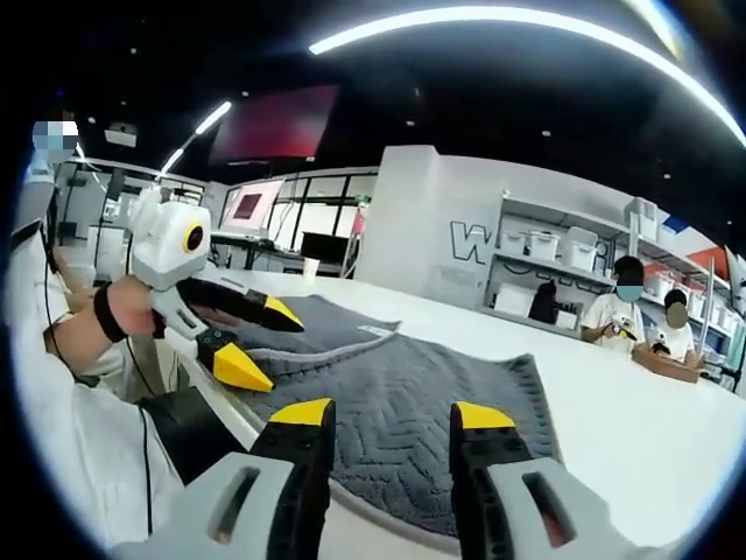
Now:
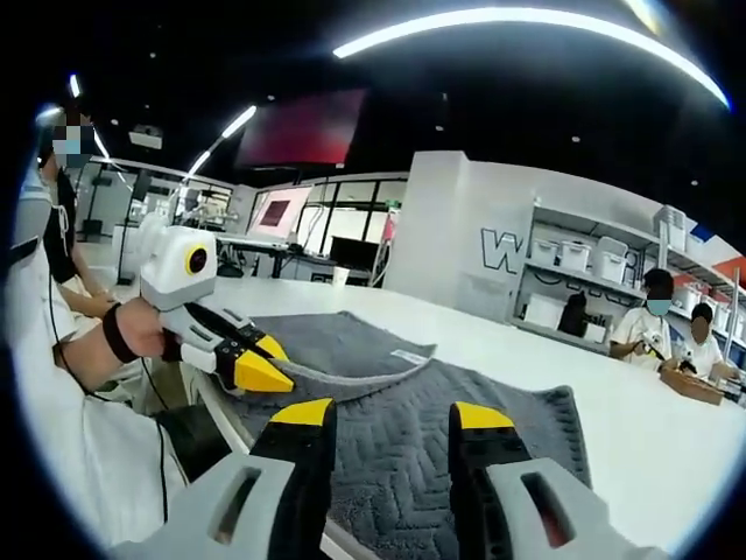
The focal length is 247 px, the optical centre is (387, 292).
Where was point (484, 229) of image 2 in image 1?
[453, 221]
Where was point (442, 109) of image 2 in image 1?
[414, 104]
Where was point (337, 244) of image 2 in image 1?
[307, 239]
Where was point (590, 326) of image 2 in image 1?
[561, 313]
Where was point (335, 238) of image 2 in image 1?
[305, 234]
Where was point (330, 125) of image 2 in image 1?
[302, 120]
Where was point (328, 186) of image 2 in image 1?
[298, 181]
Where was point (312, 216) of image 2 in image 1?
[283, 212]
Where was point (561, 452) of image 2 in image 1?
[526, 413]
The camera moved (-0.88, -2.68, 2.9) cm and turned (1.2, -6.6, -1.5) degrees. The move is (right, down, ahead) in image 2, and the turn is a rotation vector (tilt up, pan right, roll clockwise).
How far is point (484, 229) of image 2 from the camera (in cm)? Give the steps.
Match in image 1: (453, 221)
Lens distortion: too large to triangulate
Depth by eye ≈ 275.2 cm
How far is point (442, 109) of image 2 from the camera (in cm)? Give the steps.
Match in image 1: (414, 104)
Lens distortion: too large to triangulate
Depth by eye ≈ 213.7 cm
